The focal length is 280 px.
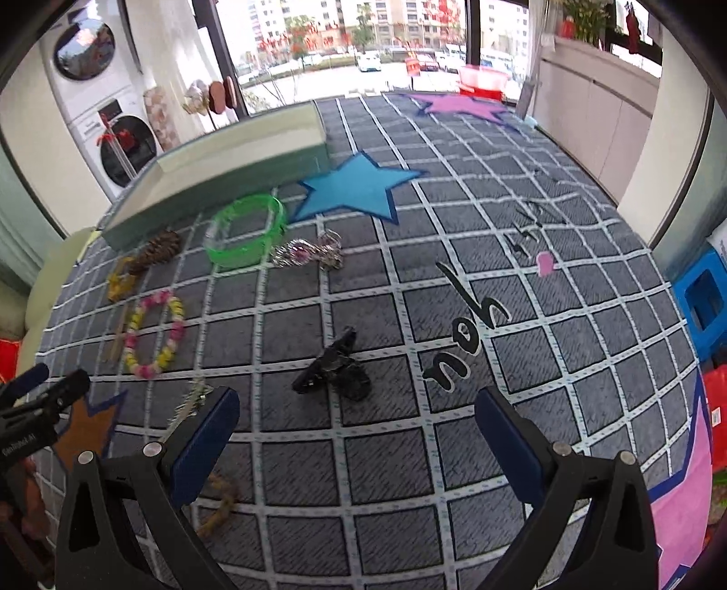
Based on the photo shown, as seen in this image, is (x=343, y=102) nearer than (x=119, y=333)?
No

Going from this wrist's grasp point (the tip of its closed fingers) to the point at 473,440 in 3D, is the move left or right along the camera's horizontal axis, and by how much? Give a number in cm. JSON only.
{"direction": "right", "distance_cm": 5.5}

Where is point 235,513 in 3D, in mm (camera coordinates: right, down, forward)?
(-61, 104, 104)

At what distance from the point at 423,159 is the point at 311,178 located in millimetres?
116

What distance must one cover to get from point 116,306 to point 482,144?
43.3 cm

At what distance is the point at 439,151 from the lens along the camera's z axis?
0.257 meters

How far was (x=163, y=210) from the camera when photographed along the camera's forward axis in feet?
0.751

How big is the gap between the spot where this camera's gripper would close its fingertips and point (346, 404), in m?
0.012

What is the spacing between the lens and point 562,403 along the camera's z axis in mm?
114

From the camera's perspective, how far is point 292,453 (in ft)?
0.397

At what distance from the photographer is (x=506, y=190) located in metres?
0.210

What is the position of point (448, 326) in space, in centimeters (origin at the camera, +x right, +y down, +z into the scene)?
(5.1, 0.9, 14.9)

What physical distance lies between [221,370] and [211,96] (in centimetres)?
185.3

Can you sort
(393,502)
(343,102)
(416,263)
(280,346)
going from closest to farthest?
(393,502)
(280,346)
(416,263)
(343,102)

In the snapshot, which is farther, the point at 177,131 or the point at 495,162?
the point at 177,131

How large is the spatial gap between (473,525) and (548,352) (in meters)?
0.102

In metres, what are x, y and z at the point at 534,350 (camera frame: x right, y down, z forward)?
(0.101, 0.023, 0.134)

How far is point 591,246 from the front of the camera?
0.167 m

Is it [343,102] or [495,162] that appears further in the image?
[343,102]

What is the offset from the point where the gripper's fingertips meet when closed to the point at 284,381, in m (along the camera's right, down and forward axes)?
(-0.039, 0.002, 0.014)

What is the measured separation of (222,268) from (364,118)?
30.5 cm

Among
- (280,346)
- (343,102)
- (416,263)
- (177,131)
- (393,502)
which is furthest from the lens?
(177,131)

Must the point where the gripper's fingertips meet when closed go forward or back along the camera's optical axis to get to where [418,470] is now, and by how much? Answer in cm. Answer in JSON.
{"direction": "back", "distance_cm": 1.9}

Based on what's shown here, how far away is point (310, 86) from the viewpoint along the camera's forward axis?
60.08 inches

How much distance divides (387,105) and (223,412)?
47.5cm

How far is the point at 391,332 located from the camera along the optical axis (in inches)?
5.95

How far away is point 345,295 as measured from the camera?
16.8 centimetres
